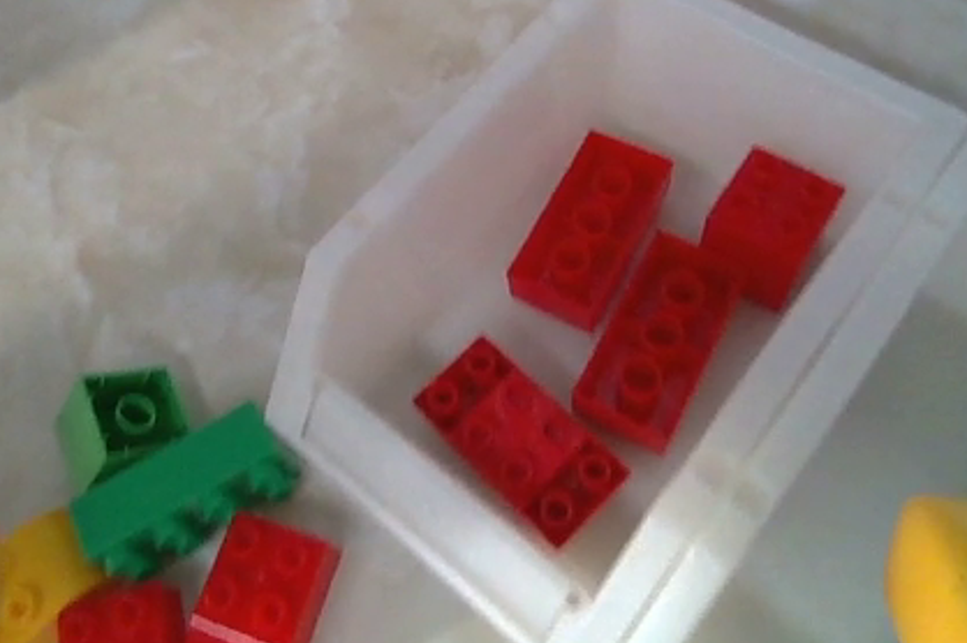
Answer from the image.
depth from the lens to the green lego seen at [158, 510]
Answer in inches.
10.6 in
